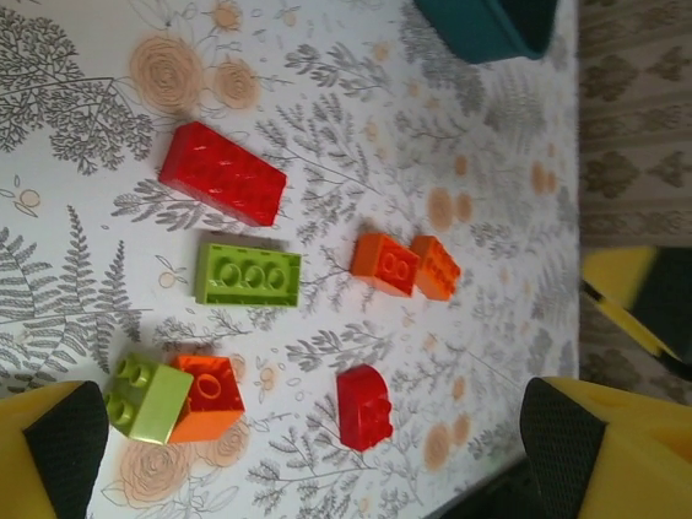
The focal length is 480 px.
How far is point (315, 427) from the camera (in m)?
0.31
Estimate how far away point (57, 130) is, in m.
0.21
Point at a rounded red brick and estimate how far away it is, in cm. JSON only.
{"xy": [363, 406], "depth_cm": 31.5}
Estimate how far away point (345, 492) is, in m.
0.33
